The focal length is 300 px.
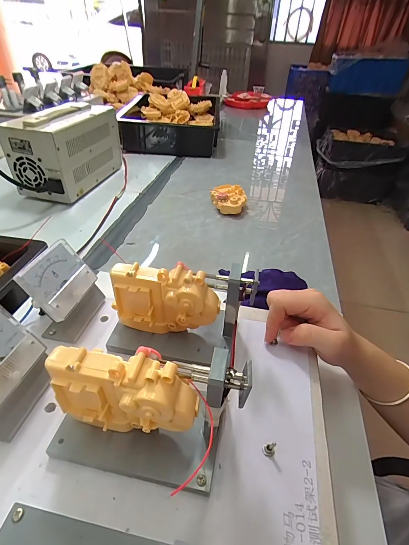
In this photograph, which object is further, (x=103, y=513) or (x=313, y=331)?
(x=313, y=331)

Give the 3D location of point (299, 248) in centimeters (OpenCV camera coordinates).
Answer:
(18.2, -4.5, 56.9)

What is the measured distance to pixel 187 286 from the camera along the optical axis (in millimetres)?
252

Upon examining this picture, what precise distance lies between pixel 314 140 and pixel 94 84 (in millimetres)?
1952

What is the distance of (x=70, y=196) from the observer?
0.639 m

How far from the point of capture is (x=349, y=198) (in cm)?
235.1

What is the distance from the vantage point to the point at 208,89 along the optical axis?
63.43 inches

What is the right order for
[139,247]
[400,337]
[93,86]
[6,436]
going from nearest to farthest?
[6,436] → [139,247] → [93,86] → [400,337]

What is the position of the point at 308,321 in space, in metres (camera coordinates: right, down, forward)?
(0.106, 0.049, 0.302)

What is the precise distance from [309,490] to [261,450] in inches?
1.52

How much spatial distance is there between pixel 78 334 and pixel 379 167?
8.315ft

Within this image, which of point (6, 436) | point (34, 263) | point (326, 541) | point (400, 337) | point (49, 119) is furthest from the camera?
point (400, 337)

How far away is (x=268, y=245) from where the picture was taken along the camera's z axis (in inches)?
22.25

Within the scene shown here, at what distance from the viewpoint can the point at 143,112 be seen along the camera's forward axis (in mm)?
1067

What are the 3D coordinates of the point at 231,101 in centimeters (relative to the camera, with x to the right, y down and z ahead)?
(13.5, -85.0, 147.3)

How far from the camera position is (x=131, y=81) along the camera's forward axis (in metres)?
1.233

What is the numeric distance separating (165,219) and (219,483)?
50.0 cm

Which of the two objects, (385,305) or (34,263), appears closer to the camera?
(34,263)

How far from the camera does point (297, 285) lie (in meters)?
0.442

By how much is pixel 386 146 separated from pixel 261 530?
2790 millimetres

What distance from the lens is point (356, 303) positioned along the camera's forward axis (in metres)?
1.514

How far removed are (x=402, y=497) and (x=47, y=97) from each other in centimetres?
134.8
